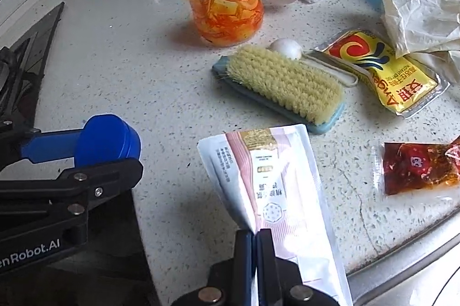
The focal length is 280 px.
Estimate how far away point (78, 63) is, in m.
0.31
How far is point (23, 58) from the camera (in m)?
0.36
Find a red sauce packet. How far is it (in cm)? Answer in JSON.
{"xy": [427, 168], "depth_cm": 16.2}
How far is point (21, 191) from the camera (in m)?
0.07
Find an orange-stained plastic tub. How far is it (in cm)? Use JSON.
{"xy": [225, 7], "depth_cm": 20.9}
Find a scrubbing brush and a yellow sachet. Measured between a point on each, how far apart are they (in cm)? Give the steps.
Scrubbing brush: pixel (282, 85), depth ≈ 18.7 cm
Yellow sachet: pixel (383, 71), depth ≈ 19.2 cm
Offset across the image ≈ 8.3 cm
Depth offset = 19.2 - 18.7 = 0.5 cm
Straight-line distance = sqrt(offset across the image^2 + depth offset^2) = sqrt(8.3^2 + 0.5^2) = 8.3 cm
